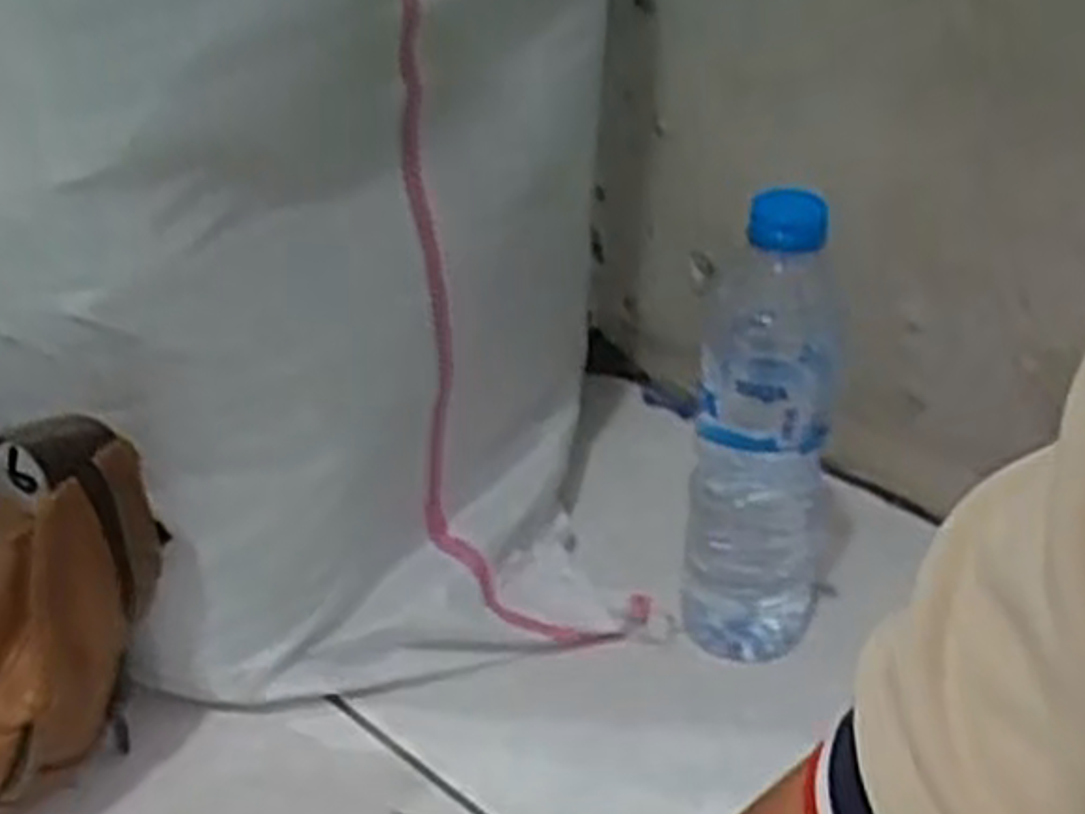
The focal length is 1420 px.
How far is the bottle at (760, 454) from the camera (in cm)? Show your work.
Opposite edges: (787, 187), (745, 663)
Physical size ≈ 22.0 cm
Apparent size = √((787 − 745)² + (663 − 187)²) = 478 px
Distance from the camera = focal length × physical size ÷ apparent size = 1420 × 22.0 ÷ 478 = 65.4 cm
